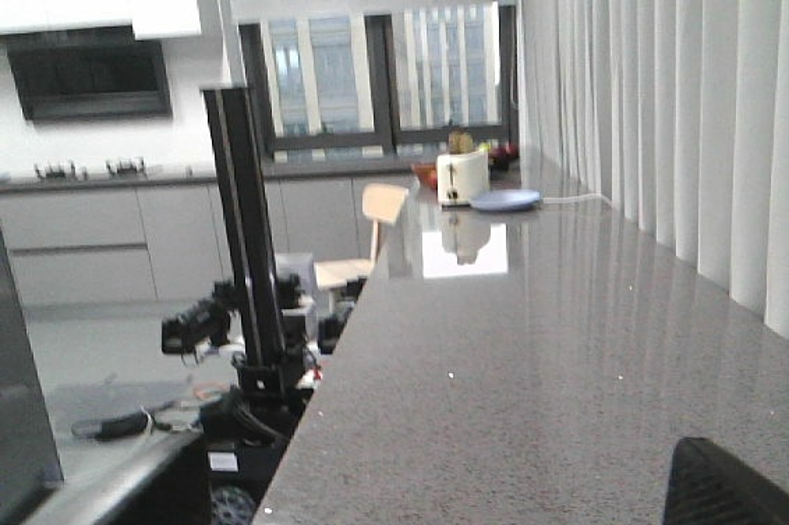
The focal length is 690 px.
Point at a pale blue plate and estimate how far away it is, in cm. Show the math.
Pixel: (494, 201)
Endpoints: (470, 200), (538, 200)
Span in pixels = 538 - 470 = 68 px
Actual span ≈ 22.4 cm
Depth = focal length · actual span / span in pixels = 690 · 22.4 / 68 = 227.3 cm
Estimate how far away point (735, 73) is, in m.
1.135
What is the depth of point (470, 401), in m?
0.857
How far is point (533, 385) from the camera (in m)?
0.894
